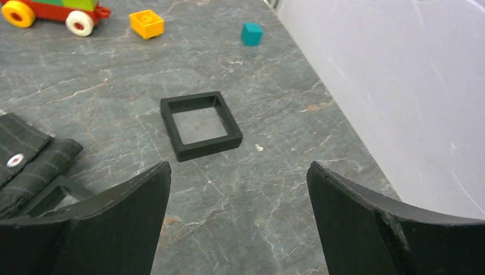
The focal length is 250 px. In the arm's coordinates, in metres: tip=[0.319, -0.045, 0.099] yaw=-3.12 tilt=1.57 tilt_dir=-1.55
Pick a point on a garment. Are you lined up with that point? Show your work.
Garment: pixel (38, 156)
Spot straight below the gripper: (215, 220)
Gap right in the picture: about -0.147 m
Gap up in the picture: about 0.030 m
Picture right, in the arm's axes = (cos(yaw), sin(yaw)) = (cos(-3.12), sin(-3.12)) = (-1.000, -0.022)
Picture up, in the arm's axes = (-sin(yaw), cos(yaw)) = (0.022, -1.000)
Move = gap right * picture right + gap up * picture up = -0.147 * (-1.000, -0.022) + 0.030 * (0.022, -1.000) = (0.148, -0.027) m
Goal = tip + move = (0.319, -0.045) + (0.148, -0.027) = (0.467, -0.072) m
Length of the move = sqrt(0.148^2 + (-0.027)^2) = 0.150 m
Lined up (within 0.02 m)? 0.150 >= 0.02, so no
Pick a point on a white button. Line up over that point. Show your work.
White button: pixel (14, 161)
Spot straight below the gripper: (215, 220)
Gap right in the picture: about -0.163 m
Gap up in the picture: about 0.026 m
Picture right, in the arm's axes = (cos(yaw), sin(yaw)) = (cos(-3.12), sin(-3.12)) = (-1.000, -0.022)
Picture up, in the arm's axes = (-sin(yaw), cos(yaw)) = (0.022, -1.000)
Move = gap right * picture right + gap up * picture up = -0.163 * (-1.000, -0.022) + 0.026 * (0.022, -1.000) = (0.164, -0.022) m
Goal = tip + move = (0.319, -0.045) + (0.164, -0.022) = (0.483, -0.067) m
Length of the move = sqrt(0.164^2 + (-0.022)^2) = 0.165 m
Lined up already (within 0.02 m)? 0.165 >= 0.02, so no
